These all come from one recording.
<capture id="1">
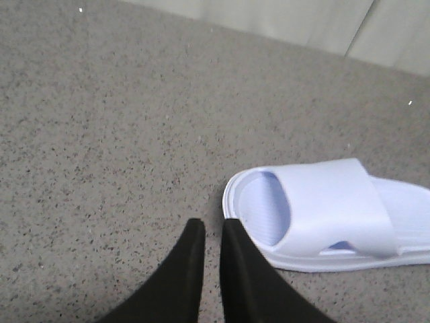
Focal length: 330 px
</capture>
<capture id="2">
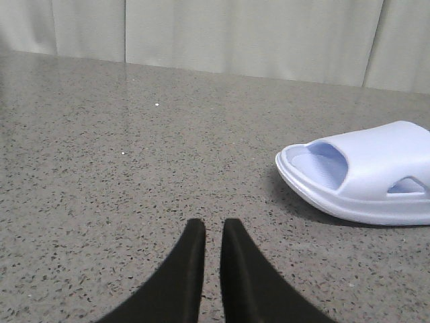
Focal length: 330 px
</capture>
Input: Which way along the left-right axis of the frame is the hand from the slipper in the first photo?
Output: left
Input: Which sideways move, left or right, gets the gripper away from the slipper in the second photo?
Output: left
